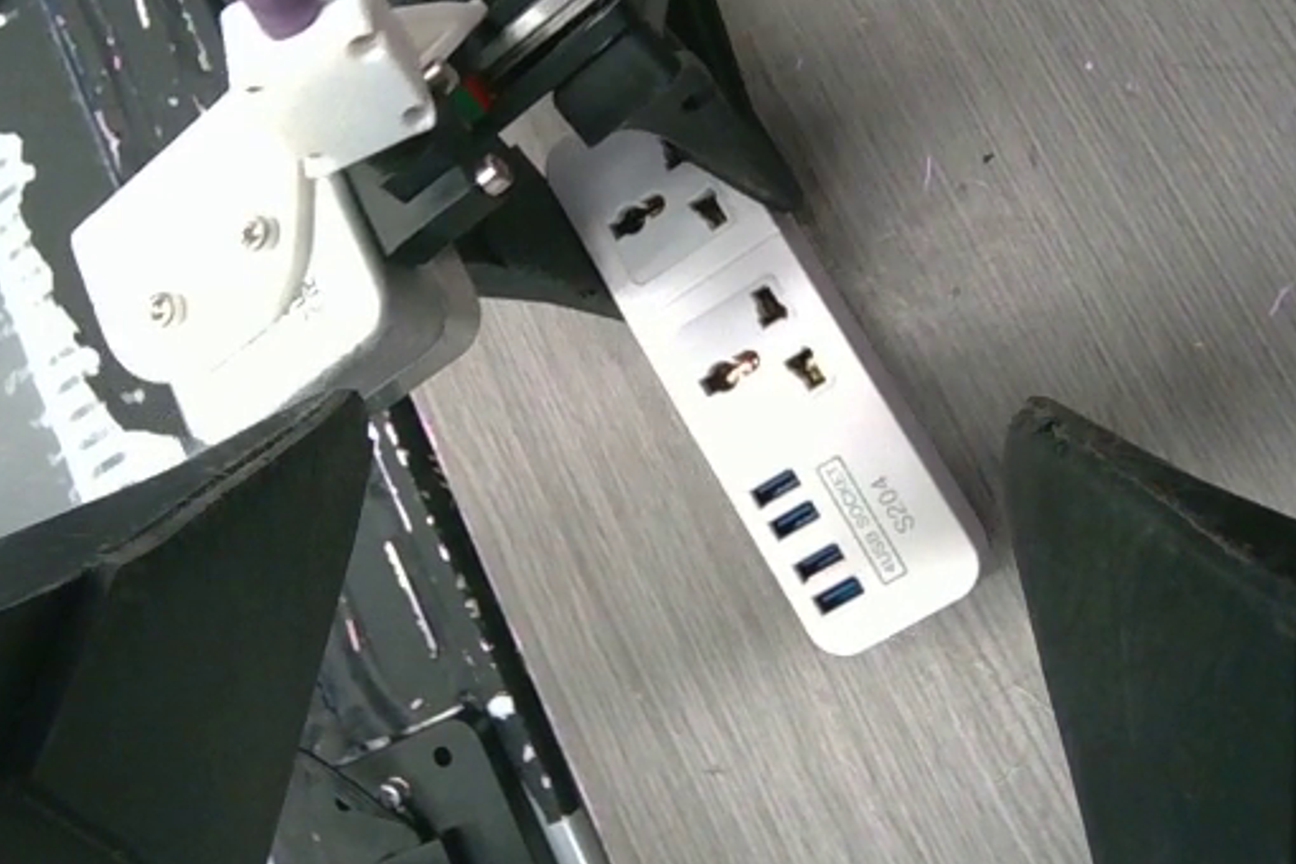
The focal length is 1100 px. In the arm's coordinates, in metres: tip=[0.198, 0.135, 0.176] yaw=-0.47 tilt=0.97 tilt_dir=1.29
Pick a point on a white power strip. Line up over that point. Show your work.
White power strip: at (865, 529)
Where the gripper would land: (829, 392)
Offset right in the picture ≈ 0.008 m
Offset up in the picture ≈ -0.034 m
Picture right, in the arm's axes = (cos(yaw), sin(yaw)) = (cos(-0.47), sin(-0.47)) = (0.892, -0.453)
Picture up, in the arm's axes = (-sin(yaw), cos(yaw)) = (0.453, 0.892)
Move = offset right × picture right + offset up × picture up = 0.008 × (0.892, -0.453) + (-0.034) × (0.453, 0.892) = (-0.008, -0.034) m
Target = tip + move = (0.198, 0.135) + (-0.008, -0.034) = (0.190, 0.101) m
Distance to move = √((-0.008)² + (-0.034)²) = 0.035 m
Already lined up (within 0.02 m)? 0.035 ≥ 0.02, so no
